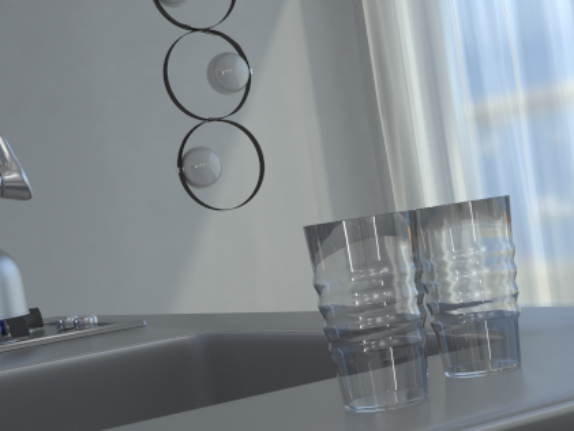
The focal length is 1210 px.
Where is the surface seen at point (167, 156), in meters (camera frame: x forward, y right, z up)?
(5.18, -0.51, 0.25)

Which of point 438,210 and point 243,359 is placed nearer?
point 438,210

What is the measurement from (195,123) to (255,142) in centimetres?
68

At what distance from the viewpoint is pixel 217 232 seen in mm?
5253

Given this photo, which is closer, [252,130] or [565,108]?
[565,108]

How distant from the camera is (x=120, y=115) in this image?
5.10 m

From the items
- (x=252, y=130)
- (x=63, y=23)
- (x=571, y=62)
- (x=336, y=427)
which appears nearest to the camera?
(x=336, y=427)

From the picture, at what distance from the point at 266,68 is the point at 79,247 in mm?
1177

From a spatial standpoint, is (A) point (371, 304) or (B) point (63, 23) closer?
(A) point (371, 304)

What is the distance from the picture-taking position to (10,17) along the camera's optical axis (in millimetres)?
4918

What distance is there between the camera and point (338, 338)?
0.74 metres

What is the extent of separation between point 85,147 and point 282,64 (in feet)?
3.31

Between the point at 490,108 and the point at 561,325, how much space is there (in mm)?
3745

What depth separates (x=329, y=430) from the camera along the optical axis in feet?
2.28

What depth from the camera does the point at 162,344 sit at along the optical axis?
1643mm

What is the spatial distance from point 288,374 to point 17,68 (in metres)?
3.71

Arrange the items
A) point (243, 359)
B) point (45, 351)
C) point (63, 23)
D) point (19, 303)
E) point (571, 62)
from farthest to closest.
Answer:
point (63, 23)
point (571, 62)
point (19, 303)
point (45, 351)
point (243, 359)

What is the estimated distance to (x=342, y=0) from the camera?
18.5ft

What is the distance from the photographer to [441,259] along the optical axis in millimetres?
808

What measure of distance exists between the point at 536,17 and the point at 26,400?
10.7ft

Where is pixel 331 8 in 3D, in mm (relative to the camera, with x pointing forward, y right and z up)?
(5600, 209, 948)

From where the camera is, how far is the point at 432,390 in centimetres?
78

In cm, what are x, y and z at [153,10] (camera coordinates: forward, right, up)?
(520, -56, 87)
